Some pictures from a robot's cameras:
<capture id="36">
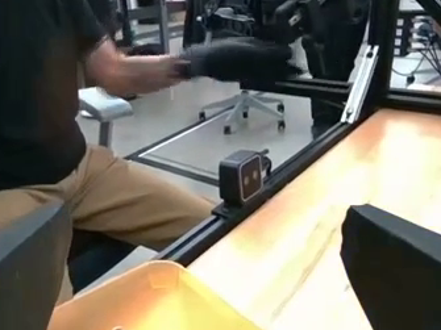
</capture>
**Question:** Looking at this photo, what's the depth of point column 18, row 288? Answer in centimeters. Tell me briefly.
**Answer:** Estimated at 8 centimeters.

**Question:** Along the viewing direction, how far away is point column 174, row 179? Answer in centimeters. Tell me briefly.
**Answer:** Roughly 243 centimeters.

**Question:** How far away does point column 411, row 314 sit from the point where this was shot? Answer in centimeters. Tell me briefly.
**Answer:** Depth: 9 centimeters.

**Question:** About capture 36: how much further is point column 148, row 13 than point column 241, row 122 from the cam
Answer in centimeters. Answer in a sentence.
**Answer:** It's 56 centimeters farther away.

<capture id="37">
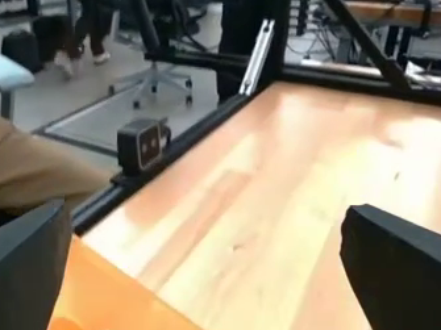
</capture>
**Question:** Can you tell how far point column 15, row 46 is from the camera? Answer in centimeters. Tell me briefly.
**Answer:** About 324 centimeters from the camera.

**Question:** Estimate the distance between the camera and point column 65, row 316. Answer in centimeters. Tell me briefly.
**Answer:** Close to 29 centimeters.

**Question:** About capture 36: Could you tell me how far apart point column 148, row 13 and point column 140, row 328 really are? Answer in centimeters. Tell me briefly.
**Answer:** Somewhere around 388 centimeters.

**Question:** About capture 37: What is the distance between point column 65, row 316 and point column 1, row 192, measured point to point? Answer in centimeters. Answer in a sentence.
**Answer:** My estimate is 39 centimeters.

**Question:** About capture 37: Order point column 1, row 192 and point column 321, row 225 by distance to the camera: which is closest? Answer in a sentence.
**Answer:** Point column 321, row 225 is in front.

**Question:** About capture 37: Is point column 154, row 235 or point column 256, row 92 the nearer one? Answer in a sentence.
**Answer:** Point column 154, row 235 is nearer.

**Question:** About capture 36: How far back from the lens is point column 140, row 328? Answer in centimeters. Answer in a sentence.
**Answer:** Its depth is about 29 centimeters.

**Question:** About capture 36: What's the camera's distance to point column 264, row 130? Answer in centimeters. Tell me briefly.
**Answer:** Close to 309 centimeters.

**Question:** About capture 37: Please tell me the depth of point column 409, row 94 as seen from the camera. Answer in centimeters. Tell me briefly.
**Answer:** Depth: 74 centimeters.

